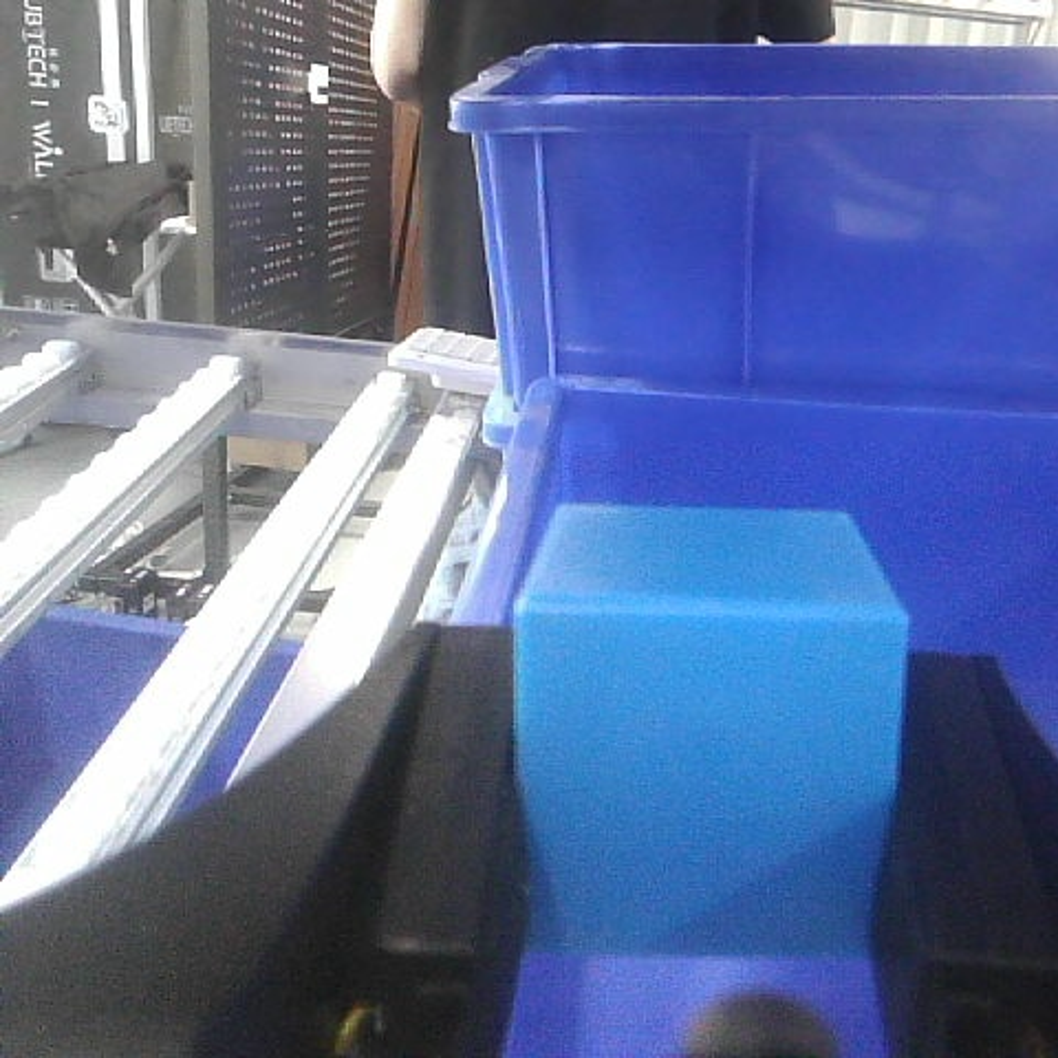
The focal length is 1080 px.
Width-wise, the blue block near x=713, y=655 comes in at 3.5 cm.
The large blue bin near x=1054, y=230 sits 50.3 cm from the camera.
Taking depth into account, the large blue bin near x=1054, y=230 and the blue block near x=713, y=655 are 45.9 cm apart.
